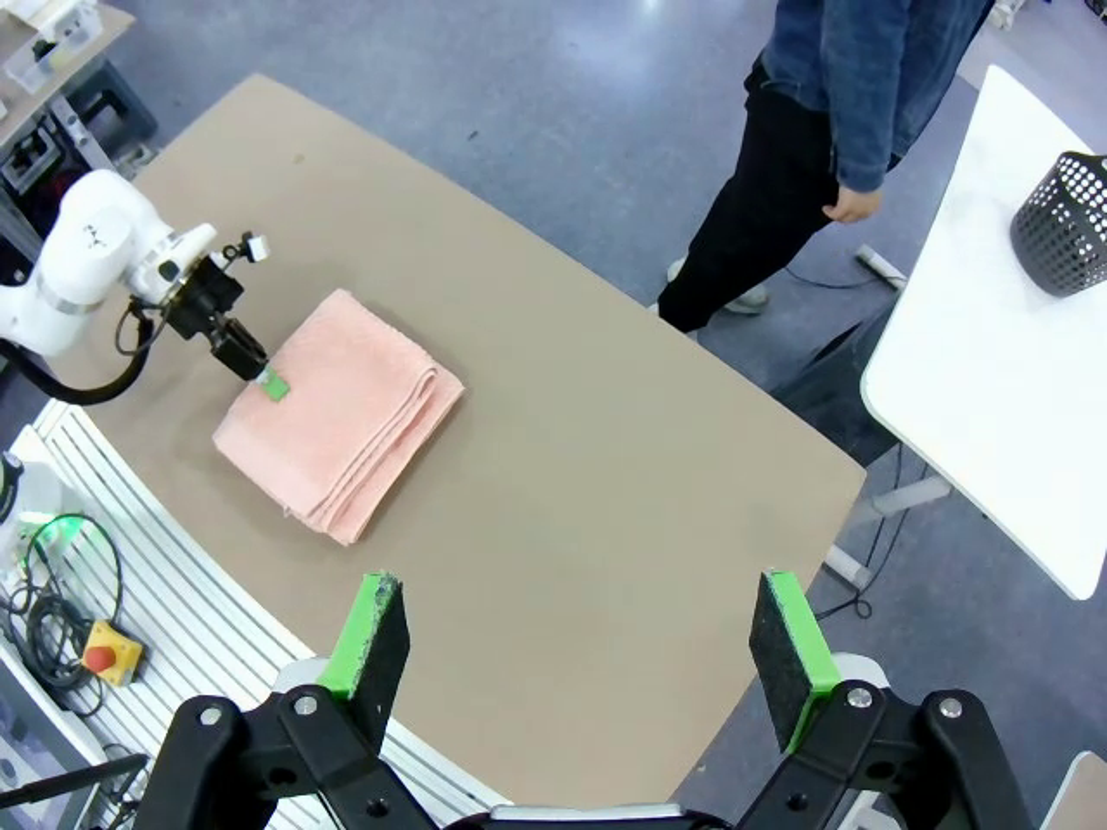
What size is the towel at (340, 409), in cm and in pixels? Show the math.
Real size ≈ 24.0 cm
Edge pixels: (274, 499), (399, 331)
Apparent size = √((399 - 274)² + (499 - 331)²) = 209 px
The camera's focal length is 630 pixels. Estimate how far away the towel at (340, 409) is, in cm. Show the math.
Depth = focal length × real size / apparent size = 630 × 24.0 / 209 = 72.3 cm
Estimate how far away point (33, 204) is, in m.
1.637
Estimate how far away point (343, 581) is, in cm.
69.1
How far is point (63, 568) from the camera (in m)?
0.782
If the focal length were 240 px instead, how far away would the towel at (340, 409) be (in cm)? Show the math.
Depth = focal length × real size / apparent size = 240 × 24.0 / 209 = 27.6 cm
